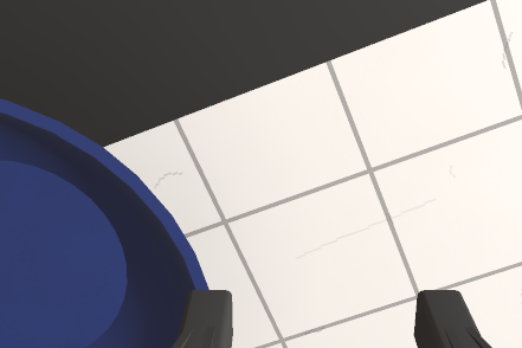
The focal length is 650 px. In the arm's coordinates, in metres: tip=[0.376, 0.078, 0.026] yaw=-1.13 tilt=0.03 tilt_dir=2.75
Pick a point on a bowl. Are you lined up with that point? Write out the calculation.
Bowl: pixel (33, 234)
Spot straight below the gripper: (317, 216)
Error right in the image ≈ -0.079 m
Error up in the image ≈ -0.006 m
Image right, in the arm's axes = (cos(yaw), sin(yaw)) = (cos(-1.13), sin(-1.13)) = (0.427, -0.904)
Image up, in the arm's axes = (-sin(yaw), cos(yaw)) = (0.904, 0.427)
Move = error right × image right + error up × image up = -0.079 × (0.427, -0.904) + (-0.006) × (0.904, 0.427) = (-0.039, 0.069) m
New position = tip + move = (0.376, 0.078) + (-0.039, 0.069) = (0.337, 0.147) m
Length of the move = √((-0.039)² + 0.069²) = 0.079 m
Lined up (within 0.02 m)? 0.079 ≥ 0.02, so no
